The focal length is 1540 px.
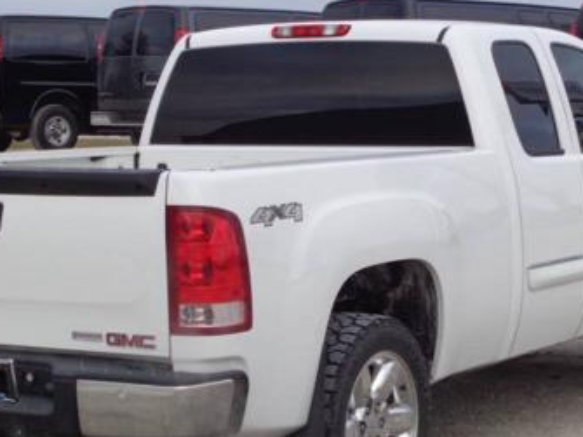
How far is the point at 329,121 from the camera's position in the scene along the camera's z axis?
22.6 ft

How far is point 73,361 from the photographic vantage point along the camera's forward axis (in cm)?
506

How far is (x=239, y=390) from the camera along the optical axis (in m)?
5.01

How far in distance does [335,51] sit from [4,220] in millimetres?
2220

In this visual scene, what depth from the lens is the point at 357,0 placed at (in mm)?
19612

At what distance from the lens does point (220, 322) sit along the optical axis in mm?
4949

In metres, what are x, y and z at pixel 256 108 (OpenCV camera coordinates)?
(-0.16, -0.50, 7.07)

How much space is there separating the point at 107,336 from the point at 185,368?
0.95ft

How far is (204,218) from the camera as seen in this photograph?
4.88 m

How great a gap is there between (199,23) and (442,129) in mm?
14521

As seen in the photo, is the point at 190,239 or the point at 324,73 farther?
the point at 324,73

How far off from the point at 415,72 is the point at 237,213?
1998 mm

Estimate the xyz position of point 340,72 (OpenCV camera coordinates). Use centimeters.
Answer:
(22, -65, 686)

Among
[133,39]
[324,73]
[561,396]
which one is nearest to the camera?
[324,73]

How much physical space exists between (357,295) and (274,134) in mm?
1202

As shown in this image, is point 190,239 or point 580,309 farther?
point 580,309

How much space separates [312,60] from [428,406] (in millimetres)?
1786

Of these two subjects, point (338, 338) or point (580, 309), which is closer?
point (338, 338)

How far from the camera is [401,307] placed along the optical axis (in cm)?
617

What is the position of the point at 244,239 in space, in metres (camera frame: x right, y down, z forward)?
(-0.15, 0.07, 4.97)

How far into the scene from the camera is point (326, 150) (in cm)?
682

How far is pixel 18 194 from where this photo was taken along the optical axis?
5.12 meters

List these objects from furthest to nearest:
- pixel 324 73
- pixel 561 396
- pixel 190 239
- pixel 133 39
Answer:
pixel 133 39
pixel 561 396
pixel 324 73
pixel 190 239
